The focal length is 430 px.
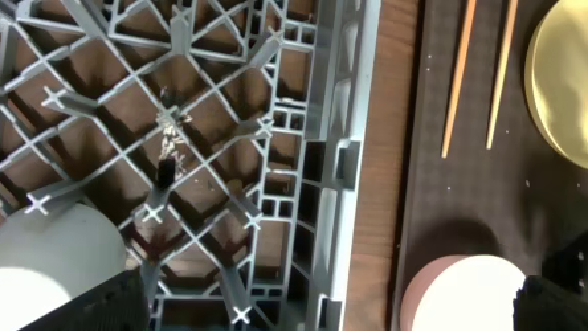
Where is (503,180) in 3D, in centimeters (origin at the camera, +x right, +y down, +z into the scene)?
(19.9, 1.5, 39.3)

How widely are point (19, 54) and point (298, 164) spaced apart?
20.0 centimetres

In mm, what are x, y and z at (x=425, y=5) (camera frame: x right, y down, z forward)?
(115, -140, 361)

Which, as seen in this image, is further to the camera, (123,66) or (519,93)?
(519,93)

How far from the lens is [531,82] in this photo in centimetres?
37.6

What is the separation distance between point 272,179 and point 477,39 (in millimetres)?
230

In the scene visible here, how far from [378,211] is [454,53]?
0.520 feet

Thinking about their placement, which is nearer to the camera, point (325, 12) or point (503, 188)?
point (325, 12)

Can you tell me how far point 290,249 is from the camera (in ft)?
1.100

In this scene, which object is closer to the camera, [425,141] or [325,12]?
[325,12]

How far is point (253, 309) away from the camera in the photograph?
1.086ft

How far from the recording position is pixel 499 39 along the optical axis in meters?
0.384

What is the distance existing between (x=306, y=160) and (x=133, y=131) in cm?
12.6

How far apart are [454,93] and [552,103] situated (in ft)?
0.361

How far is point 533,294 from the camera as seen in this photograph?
0.086 metres

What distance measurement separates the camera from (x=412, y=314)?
34.2 cm

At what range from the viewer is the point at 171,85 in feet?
1.039

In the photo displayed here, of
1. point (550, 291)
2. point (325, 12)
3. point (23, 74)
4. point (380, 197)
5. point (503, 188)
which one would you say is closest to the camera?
point (550, 291)

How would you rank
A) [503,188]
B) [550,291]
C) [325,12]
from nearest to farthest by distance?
[550,291] → [325,12] → [503,188]

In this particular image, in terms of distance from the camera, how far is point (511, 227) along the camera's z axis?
1.303 feet

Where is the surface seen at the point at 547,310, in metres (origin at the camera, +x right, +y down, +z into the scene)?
(0.049, 0.028, 0.080)

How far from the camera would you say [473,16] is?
0.375 m

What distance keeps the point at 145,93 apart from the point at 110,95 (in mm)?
23
